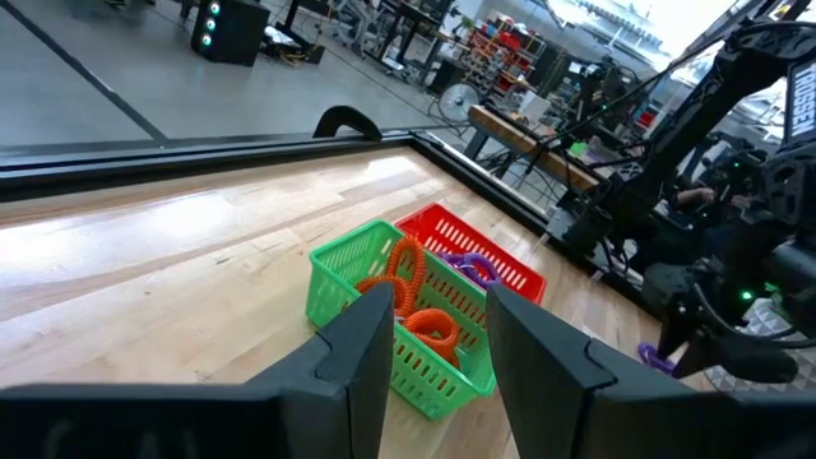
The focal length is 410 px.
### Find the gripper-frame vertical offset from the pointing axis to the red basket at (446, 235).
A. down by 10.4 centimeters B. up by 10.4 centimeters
A.

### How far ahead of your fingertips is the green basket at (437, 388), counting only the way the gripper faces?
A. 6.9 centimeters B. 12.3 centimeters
B.

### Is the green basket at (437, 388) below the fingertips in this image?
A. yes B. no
A.

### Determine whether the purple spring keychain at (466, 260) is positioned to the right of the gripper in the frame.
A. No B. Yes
B.

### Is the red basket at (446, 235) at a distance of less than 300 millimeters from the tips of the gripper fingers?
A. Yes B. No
B.

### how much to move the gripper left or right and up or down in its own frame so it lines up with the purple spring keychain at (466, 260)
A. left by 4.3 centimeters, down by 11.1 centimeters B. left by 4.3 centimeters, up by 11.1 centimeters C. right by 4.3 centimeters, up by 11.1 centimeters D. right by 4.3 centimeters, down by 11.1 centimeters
D.

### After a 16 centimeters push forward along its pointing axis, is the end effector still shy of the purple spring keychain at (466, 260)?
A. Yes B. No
A.

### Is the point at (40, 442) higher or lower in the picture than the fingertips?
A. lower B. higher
A.

